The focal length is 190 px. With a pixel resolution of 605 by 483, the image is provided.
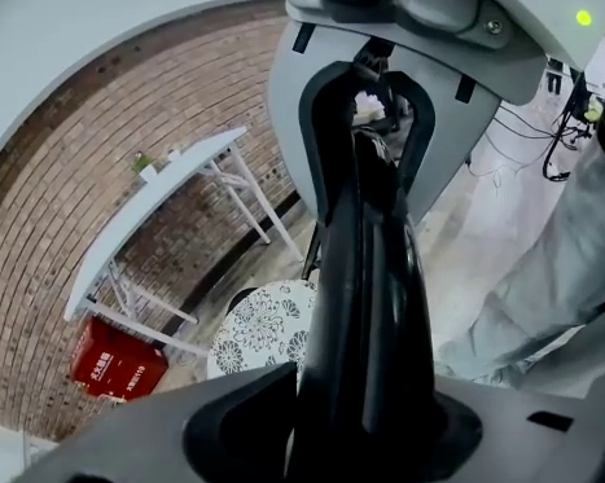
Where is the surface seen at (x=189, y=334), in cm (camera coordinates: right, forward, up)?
(-76.5, 113.2, -59.1)

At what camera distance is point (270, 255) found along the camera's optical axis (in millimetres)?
1341

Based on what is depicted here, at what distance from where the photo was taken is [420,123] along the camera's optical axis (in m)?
0.08

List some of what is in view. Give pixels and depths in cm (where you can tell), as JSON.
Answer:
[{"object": "red box", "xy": [117, 373]}, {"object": "desk", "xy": [161, 190], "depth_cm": 56.1}]

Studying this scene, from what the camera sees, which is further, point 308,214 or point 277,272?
point 308,214

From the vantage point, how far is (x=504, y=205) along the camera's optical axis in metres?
0.87

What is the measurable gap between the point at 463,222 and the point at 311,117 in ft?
4.05

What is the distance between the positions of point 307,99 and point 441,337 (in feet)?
2.94

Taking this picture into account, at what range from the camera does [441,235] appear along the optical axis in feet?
3.04

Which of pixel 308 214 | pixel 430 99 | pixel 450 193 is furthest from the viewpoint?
pixel 308 214

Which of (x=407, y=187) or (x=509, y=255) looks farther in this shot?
(x=509, y=255)

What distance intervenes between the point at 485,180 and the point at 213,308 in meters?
2.12

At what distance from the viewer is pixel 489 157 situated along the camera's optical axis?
3.885 ft

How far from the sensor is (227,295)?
124.0 centimetres

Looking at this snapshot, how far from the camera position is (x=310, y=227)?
1379 millimetres

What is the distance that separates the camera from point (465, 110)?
0.07m

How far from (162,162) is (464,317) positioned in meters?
1.66

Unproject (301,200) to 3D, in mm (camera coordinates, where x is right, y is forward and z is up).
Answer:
(-14, 1641, 348)
